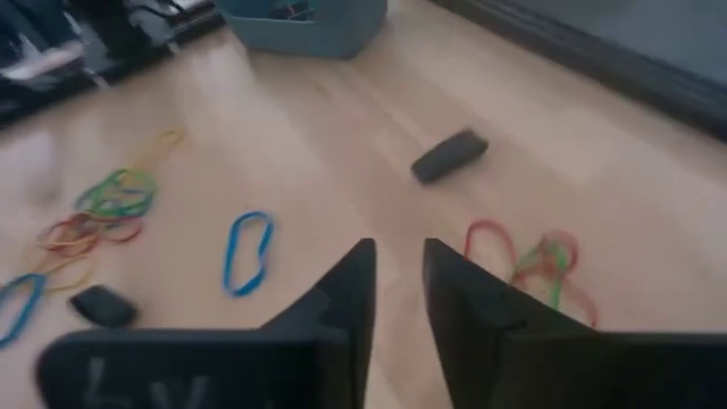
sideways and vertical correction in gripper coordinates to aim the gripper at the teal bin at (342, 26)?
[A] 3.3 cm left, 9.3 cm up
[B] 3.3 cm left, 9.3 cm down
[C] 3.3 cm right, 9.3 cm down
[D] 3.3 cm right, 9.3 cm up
A
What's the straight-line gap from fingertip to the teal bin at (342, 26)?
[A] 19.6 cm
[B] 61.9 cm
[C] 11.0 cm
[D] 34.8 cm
D
